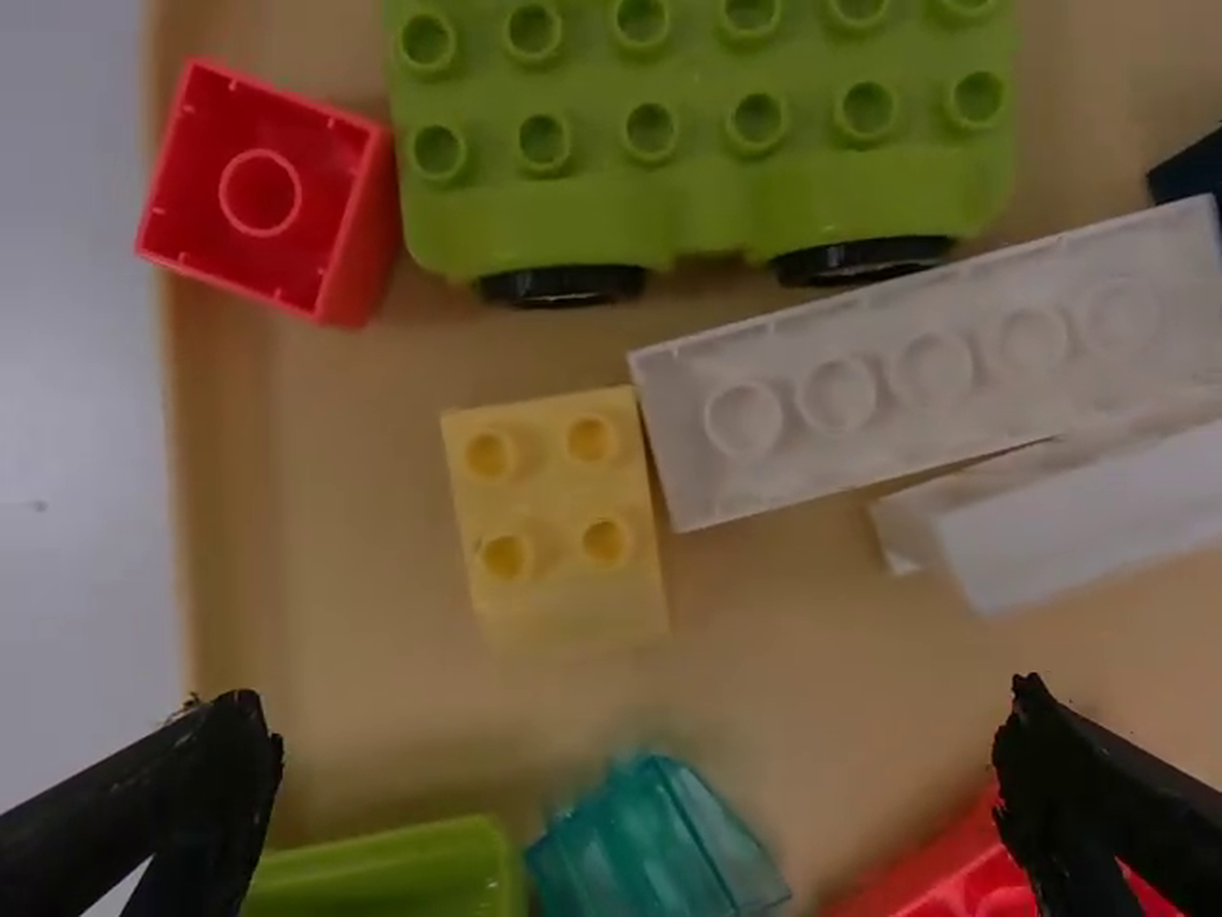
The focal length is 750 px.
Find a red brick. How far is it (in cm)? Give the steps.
Pixel: (268, 193)
Opposite edges: (244, 296), (310, 102)
Span in pixels = √((310 - 244)² + (296 - 102)²) = 205 px
Real span ≈ 3.2 cm
Depth = focal length × real span / span in pixels = 750 × 3.2 / 205 = 11.7 cm
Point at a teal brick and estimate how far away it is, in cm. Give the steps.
Pixel: (661, 841)
Opposite edges: (543, 834), (753, 834)
Span in pixels = 753 - 543 = 210 px
Real span ≈ 4.2 cm
Depth = focal length × real span / span in pixels = 750 × 4.2 / 210 = 15.0 cm
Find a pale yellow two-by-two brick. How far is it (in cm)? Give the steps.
Pixel: (558, 514)
Opposite edges: (537, 399), (576, 641)
Span in pixels = √((576 - 537)² + (641 - 399)²) = 245 px
Real span ≈ 4.1 cm
Depth = focal length × real span / span in pixels = 750 × 4.1 / 245 = 12.6 cm
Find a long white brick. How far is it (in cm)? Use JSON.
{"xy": [915, 362], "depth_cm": 12.6}
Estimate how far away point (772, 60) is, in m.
0.112
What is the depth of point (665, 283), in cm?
13.7
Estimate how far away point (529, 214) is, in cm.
10.8
